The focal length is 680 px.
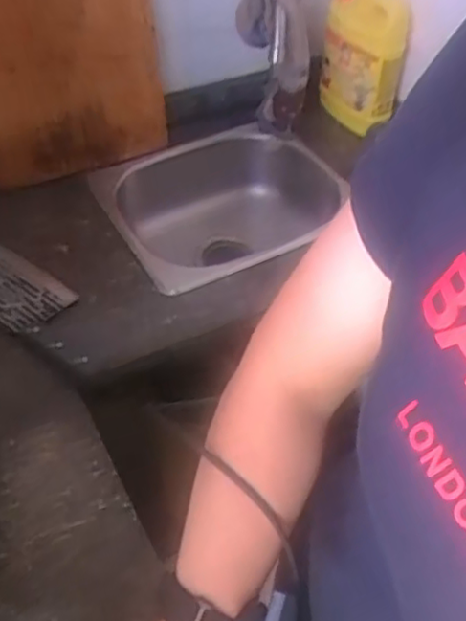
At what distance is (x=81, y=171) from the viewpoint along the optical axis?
1.021 m

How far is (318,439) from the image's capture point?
439 mm

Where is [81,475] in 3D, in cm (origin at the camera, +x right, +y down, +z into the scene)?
(-15.6, 17.0, 71.6)

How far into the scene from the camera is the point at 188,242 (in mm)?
1118

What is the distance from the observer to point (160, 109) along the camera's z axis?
1.062 m

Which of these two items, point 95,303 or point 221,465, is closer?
point 221,465

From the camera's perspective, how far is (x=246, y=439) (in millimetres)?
434

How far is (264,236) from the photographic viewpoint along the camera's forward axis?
3.784 feet

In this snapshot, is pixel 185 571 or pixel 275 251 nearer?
pixel 185 571

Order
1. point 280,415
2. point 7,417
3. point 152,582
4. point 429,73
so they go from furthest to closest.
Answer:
point 7,417 > point 152,582 > point 280,415 > point 429,73

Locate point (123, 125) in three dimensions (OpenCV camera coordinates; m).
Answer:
(-0.165, -0.280, 1.035)

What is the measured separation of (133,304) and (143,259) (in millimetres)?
79

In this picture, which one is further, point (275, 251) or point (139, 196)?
point (139, 196)

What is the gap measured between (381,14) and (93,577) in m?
0.839

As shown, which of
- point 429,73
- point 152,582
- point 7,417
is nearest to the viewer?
point 429,73

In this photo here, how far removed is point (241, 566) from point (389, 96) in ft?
2.752

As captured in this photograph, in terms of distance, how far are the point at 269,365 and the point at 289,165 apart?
0.742m

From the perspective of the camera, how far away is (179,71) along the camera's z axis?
1036mm

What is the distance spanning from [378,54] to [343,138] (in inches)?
5.72

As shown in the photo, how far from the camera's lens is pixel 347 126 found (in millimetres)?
1122

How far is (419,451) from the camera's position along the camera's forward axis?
0.266 metres

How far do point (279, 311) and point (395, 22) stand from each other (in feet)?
2.366

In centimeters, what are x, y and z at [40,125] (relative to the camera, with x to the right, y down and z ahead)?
(-27.2, -26.1, 96.9)
